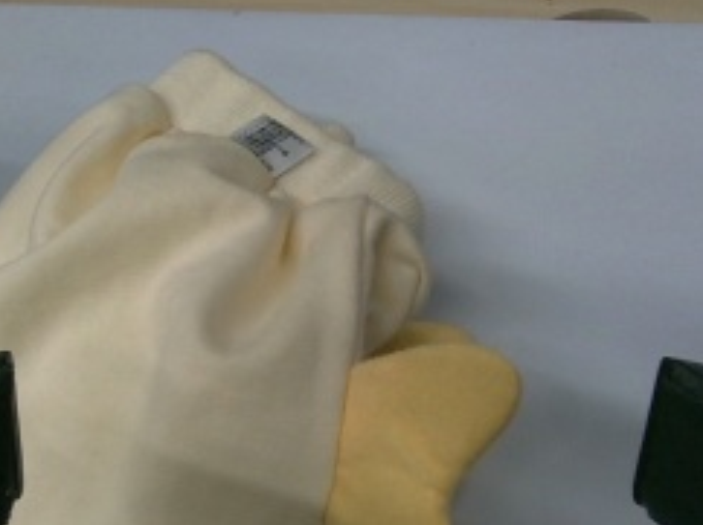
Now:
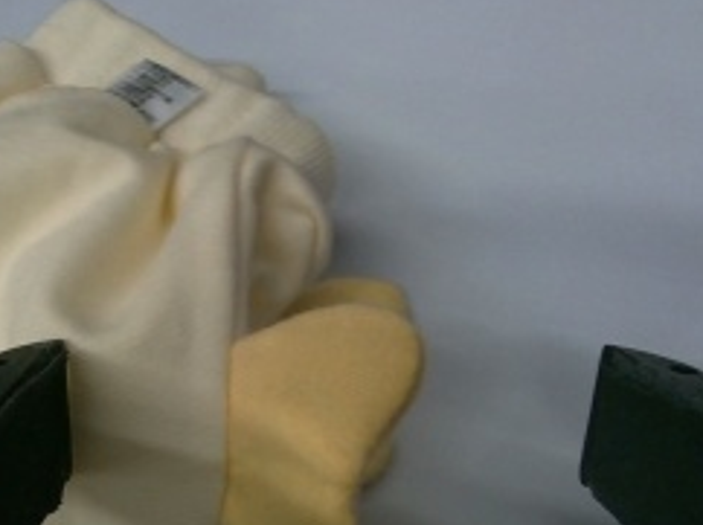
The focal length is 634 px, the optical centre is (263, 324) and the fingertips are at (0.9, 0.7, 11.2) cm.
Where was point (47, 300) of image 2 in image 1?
[197, 316]
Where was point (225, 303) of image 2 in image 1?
[349, 332]
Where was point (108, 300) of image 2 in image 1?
[245, 322]
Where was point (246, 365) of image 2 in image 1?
[364, 385]
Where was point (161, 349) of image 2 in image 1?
[291, 365]
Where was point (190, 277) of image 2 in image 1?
[322, 308]
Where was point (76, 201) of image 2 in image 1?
[217, 235]
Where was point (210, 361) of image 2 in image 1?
[332, 379]
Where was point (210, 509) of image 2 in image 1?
[318, 503]
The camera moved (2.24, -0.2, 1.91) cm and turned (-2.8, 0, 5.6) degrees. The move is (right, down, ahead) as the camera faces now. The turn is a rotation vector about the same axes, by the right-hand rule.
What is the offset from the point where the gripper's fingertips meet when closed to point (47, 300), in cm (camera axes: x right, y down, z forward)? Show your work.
In image 1: (197, 316)
Lens distortion: small
Corrected for the turn = (197, 316) rotated by (2.8, 0, -5.6) degrees = (195, 292)
Shift in x = 195 - 47 = 148 px
Pixels from centre = 195 - 263 = -68 px
Depth = (focal length · move right - pixels from centre · move ahead) / shift = (634 · 2.24 - (-68) · 1.91) / 148 = (1420.16 - (-129.88)) / 148 = 1550.04 / 148 = 10.5 cm
Right of the camera = (x - centre x) · depth / focal length = (47 - 263) · 10.5 / 634 = -3.6 cm
Down from the camera = (y - centre y) · depth / focal length = (300 - 324) · 10.5 / 634 = -0.4 cm
From the fingertips = (right, down, depth) - fingertips = (-3.6, -0.4, 10.5) - (0.9, 0.7, 11.2) = (-4.5, -1.1, -0.7) cm
Would the fingertips close on that exact spot? maybe
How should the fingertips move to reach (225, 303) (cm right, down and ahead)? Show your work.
In image 1: (349, 332)
Lens distortion: small
Corrected for the turn = (349, 332) rotated by (2.8, 0, -5.6) degrees = (348, 293)
Shift in x = 348 - 225 = 123 px
Pixels from centre = 348 - 263 = 85 px
Depth = (focal length · move right - pixels from centre · move ahead) / shift = (634 · 2.24 - 85 · 1.91) / 123 = (1420.16 - 162.35) / 123 = 1257.81 / 123 = 10.2 cm
Right of the camera = (x - centre x) · depth / focal length = (225 - 263) · 10.2 / 634 = -0.6 cm
Down from the camera = (y - centre y) · depth / focal length = (303 - 324) · 10.2 / 634 = -0.3 cm
From the fingertips = (right, down, depth) - fingertips = (-0.6, -0.3, 10.2) - (0.9, 0.7, 11.2) = (-1.5, -1.0, -1.0) cm
Would the fingertips close on that exact spot? maybe
